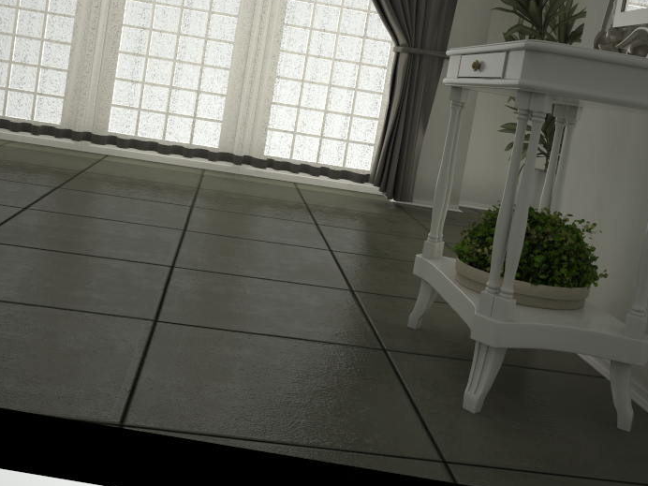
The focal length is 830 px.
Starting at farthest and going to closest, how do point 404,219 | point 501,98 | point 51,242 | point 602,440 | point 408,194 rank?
point 501,98
point 408,194
point 404,219
point 51,242
point 602,440

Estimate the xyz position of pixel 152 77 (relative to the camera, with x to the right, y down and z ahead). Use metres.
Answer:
(-1.02, -0.98, 4.83)

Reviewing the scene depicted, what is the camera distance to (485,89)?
6.77 feet

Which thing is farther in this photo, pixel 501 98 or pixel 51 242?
pixel 501 98

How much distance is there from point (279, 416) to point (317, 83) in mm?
3583

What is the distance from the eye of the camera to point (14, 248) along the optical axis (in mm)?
2554

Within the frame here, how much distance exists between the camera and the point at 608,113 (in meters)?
2.45

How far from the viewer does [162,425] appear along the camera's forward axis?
1514mm

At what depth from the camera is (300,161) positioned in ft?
16.3

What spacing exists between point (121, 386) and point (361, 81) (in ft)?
11.9

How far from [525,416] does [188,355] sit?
0.76 metres

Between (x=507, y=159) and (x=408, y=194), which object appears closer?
(x=408, y=194)

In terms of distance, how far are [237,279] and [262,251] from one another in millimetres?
486

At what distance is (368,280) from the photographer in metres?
2.92

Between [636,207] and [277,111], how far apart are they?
121 inches

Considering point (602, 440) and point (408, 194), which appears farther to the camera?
point (408, 194)

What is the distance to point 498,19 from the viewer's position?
5.34 m

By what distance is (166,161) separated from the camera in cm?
524

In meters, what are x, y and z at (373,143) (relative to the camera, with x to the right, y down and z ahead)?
(0.30, -0.61, 5.07)

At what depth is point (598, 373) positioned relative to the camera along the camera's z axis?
7.48 feet

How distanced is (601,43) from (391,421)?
4.50 feet

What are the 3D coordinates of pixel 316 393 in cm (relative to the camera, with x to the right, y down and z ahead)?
(-2, 32, 179)

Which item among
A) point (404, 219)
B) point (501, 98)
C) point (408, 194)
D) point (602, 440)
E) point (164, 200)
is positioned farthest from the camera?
point (501, 98)
